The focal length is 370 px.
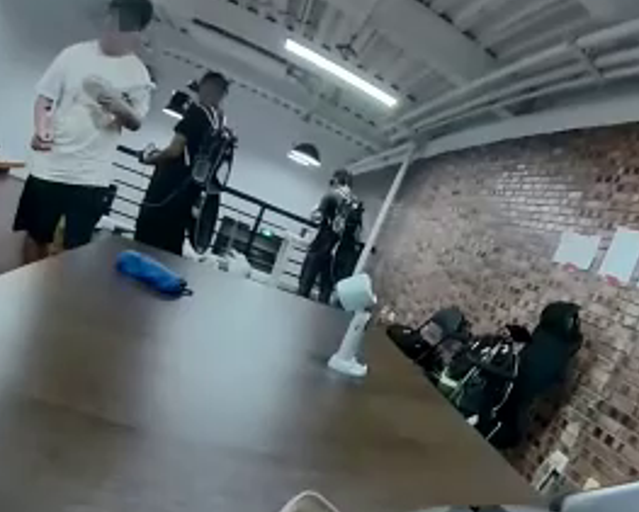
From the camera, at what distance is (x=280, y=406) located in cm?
45.8

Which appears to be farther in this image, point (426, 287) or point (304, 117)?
point (304, 117)

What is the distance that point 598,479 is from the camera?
1.044m

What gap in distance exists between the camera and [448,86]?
12.194ft

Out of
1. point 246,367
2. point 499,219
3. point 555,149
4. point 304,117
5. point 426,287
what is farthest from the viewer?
point 304,117

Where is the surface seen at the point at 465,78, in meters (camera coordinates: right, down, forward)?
(1.132, -1.562, 2.881)

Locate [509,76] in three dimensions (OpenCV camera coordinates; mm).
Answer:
(1394, -1512, 2586)

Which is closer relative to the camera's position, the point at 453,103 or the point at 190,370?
the point at 190,370

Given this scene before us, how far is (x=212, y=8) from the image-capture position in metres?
4.338

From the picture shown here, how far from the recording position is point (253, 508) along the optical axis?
0.898 feet

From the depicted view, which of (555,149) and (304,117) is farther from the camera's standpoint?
(304,117)

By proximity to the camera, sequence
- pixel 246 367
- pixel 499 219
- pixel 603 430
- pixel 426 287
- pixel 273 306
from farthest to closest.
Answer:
1. pixel 426 287
2. pixel 499 219
3. pixel 603 430
4. pixel 273 306
5. pixel 246 367

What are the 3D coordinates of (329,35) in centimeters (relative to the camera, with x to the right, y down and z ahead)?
(-2.2, -249.4, 407.4)

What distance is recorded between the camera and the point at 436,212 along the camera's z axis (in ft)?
12.034

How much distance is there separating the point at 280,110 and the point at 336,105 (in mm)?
871

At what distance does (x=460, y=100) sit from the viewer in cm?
331.4

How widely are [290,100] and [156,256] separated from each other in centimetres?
491.1

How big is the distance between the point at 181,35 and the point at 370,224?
3.925 metres

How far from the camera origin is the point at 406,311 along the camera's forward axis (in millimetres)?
3420

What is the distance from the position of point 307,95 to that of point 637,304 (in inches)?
199.56

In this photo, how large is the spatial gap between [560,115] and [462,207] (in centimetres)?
116.8

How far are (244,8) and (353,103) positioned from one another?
1.818 meters

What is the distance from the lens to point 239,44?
4858 mm
